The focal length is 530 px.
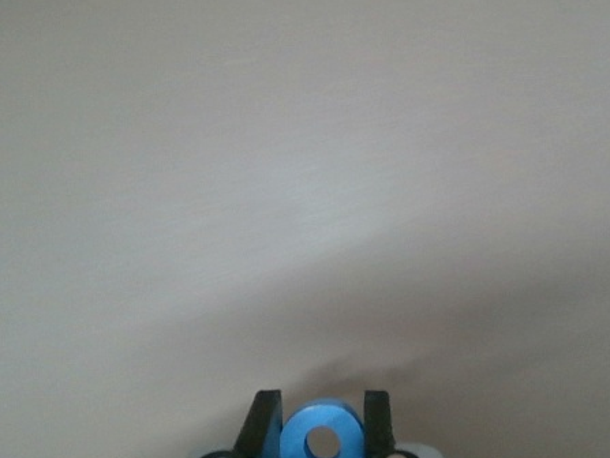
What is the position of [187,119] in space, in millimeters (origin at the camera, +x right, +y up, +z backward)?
(-48, 46, -225)

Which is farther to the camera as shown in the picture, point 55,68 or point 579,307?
point 55,68

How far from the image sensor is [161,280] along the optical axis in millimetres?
222

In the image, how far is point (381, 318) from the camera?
0.21m

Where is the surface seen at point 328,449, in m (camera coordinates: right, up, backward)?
(0.009, -0.083, -0.200)

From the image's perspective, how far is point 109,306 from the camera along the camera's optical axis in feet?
0.73

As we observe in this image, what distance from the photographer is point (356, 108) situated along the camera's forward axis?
0.22 m

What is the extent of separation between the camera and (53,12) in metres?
0.23

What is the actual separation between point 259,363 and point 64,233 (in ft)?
0.32

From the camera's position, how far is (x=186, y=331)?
0.22 m

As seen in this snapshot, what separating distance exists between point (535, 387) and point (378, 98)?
0.14 metres

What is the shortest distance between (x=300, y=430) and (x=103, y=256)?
0.12 m

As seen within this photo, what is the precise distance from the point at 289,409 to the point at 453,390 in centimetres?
6.7

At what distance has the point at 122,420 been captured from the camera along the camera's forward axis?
0.726 feet

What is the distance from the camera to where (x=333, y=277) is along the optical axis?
0.711 ft

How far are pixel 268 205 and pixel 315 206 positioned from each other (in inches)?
0.77

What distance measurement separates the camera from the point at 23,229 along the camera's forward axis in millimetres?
228

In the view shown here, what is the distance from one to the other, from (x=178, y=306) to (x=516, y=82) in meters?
0.17

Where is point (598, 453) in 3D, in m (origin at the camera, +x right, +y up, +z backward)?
(0.119, -0.091, -0.205)
